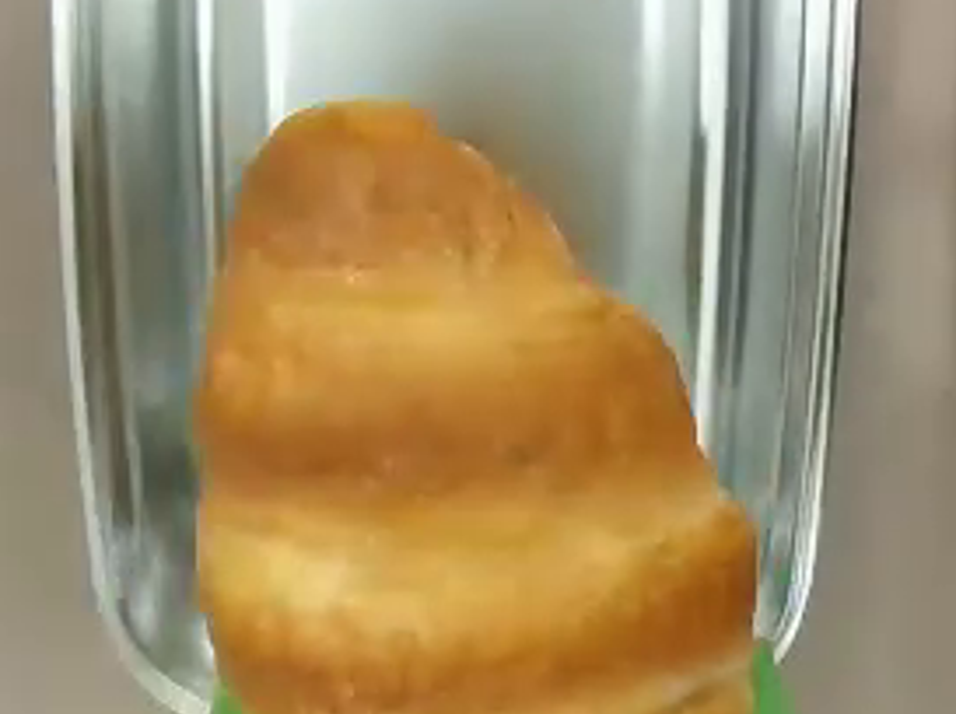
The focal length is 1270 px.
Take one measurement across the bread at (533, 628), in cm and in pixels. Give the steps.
Real span ≈ 4.7 cm
Endpoints: (211, 628), (747, 628)
Span in pixels = 747 - 211 = 536 px
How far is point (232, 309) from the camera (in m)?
0.109
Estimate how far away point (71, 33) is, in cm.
18.8
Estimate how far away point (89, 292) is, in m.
0.201
